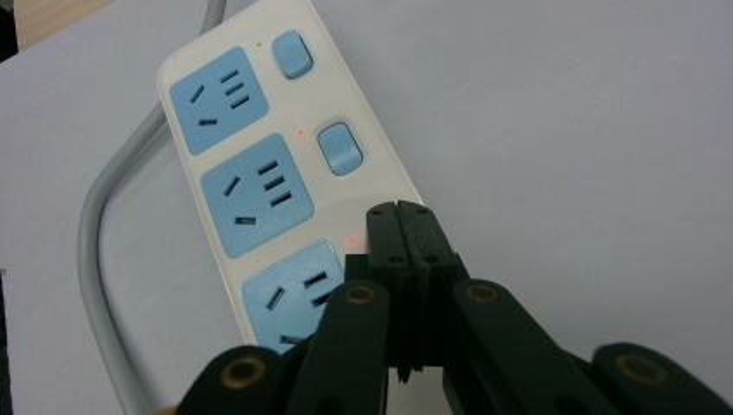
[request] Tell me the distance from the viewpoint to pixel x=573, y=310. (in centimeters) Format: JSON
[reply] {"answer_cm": 12.5}
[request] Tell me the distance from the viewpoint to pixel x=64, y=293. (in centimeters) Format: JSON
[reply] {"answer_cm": 17.3}
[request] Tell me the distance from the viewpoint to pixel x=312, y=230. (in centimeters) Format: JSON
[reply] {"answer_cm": 12.0}
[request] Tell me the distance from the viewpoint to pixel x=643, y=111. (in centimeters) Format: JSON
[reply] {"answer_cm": 13.4}
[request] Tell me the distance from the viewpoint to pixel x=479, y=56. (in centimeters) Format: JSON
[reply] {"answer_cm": 15.2}
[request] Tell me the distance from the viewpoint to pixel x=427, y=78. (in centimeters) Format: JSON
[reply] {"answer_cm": 15.5}
